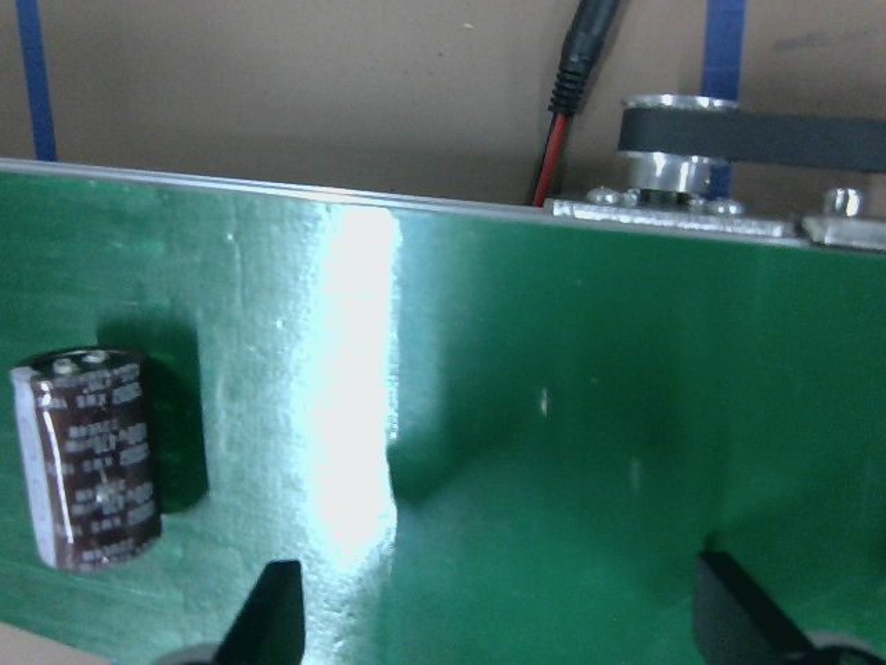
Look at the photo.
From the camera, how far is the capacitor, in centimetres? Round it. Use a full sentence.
The distance between the lens and the capacitor is 16 centimetres.

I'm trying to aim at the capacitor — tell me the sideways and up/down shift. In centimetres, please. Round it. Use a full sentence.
Aiming the tool tip at the capacitor without moving forward requires 10 centimetres left and 4 centimetres up.

